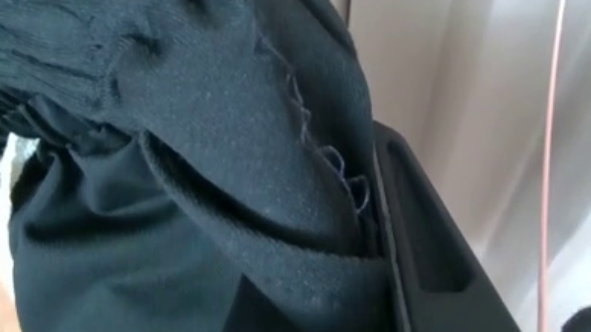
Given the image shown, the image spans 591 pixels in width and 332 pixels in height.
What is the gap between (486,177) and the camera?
81.1 cm

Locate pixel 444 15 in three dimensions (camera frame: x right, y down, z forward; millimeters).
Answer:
(210, -214, 689)

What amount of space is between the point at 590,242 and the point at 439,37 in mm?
374

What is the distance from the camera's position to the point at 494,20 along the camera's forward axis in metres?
0.59

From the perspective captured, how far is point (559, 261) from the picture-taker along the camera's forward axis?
2.517 feet

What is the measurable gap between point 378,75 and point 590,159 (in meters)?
0.33

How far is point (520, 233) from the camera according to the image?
0.85 metres

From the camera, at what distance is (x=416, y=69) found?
0.77 meters

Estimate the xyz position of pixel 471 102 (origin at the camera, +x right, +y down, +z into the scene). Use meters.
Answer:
(0.250, -0.091, 0.693)

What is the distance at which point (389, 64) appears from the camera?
0.78 metres

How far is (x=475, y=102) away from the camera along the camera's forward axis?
0.69 m

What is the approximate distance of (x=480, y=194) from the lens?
2.787ft

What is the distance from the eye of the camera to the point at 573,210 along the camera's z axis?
703mm

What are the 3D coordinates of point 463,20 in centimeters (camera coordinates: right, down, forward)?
(22.5, -19.5, 64.9)
